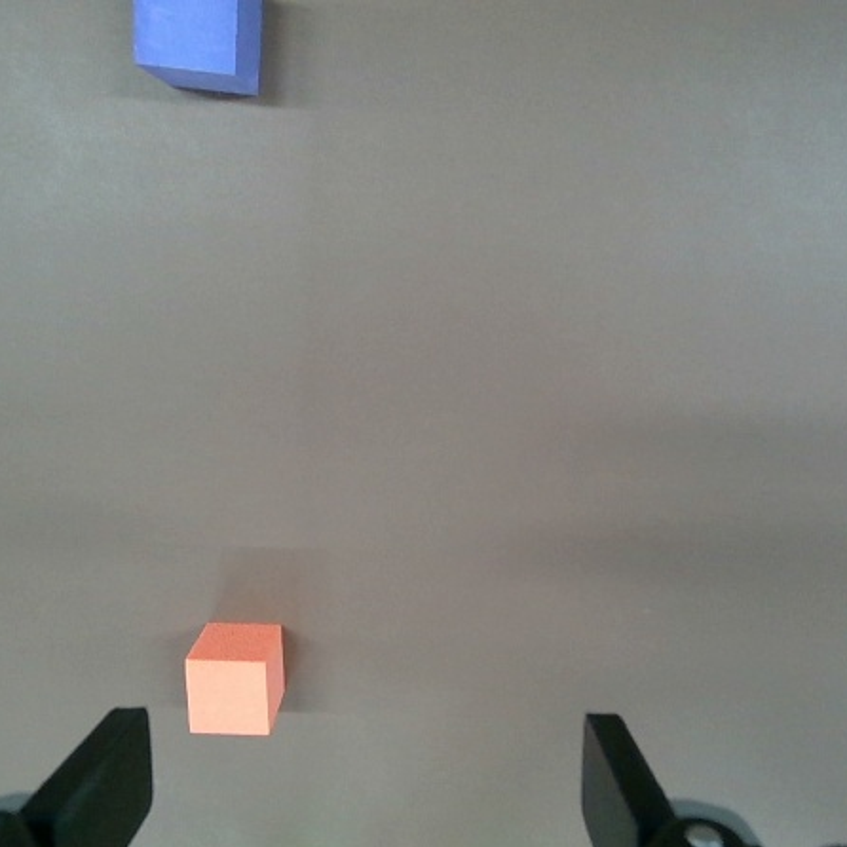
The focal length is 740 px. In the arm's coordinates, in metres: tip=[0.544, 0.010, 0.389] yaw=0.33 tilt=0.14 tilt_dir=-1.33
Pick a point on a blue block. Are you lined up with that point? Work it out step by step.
Blue block: pixel (192, 42)
Going straight down, the gripper lands at: (408, 407)
Error right in the image ~ -0.120 m
Error up in the image ~ 0.228 m
Image right, in the arm's axes = (cos(yaw), sin(yaw)) = (cos(0.33), sin(0.33)) = (0.946, 0.324)
Image up, in the arm's axes = (-sin(yaw), cos(yaw)) = (-0.324, 0.946)
Move = error right * image right + error up * image up = -0.120 * (0.946, 0.324) + 0.228 * (-0.324, 0.946) = (-0.187, 0.177) m
Target = tip + move = (0.544, 0.010) + (-0.187, 0.177) = (0.357, 0.187) m
Distance to move = sqrt((-0.187)**2 + 0.177**2) = 0.257 m
Lined up (within 0.02 m)? 0.257 >= 0.02, so no
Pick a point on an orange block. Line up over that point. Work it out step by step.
Orange block: pixel (234, 663)
Going straight down, the gripper lands at: (408, 407)
Error right in the image ~ -0.129 m
Error up in the image ~ -0.180 m
Image right, in the arm's axes = (cos(yaw), sin(yaw)) = (cos(0.33), sin(0.33)) = (0.946, 0.324)
Image up, in the arm's axes = (-sin(yaw), cos(yaw)) = (-0.324, 0.946)
Move = error right * image right + error up * image up = -0.129 * (0.946, 0.324) + (-0.180) * (-0.324, 0.946) = (-0.064, -0.212) m
Target = tip + move = (0.544, 0.010) + (-0.064, -0.212) = (0.480, -0.202) m
Distance to move = sqrt((-0.064)**2 + (-0.212)**2) = 0.221 m
Already lined up (within 0.02 m)? 0.221 >= 0.02, so no
